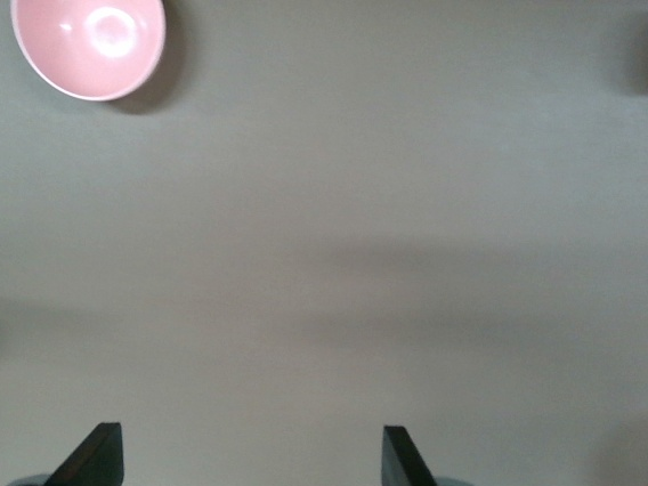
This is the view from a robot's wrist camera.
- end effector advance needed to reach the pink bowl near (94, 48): 12 in
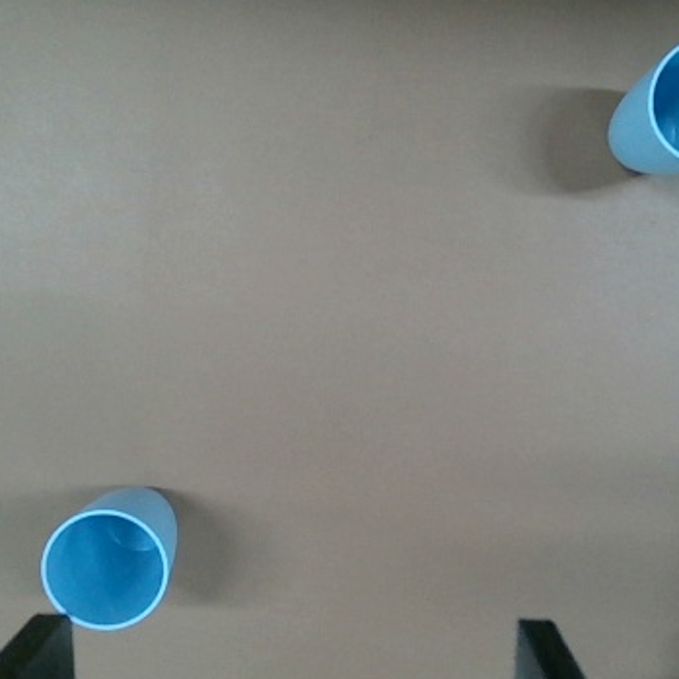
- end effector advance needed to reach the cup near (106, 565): 14 in
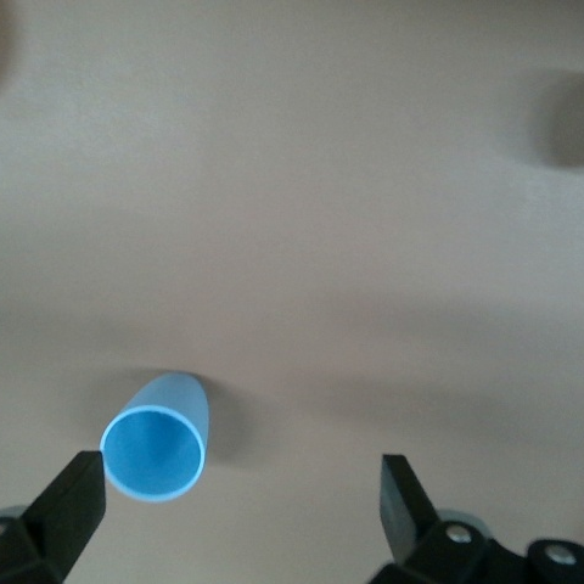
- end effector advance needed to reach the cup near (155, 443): 9 in
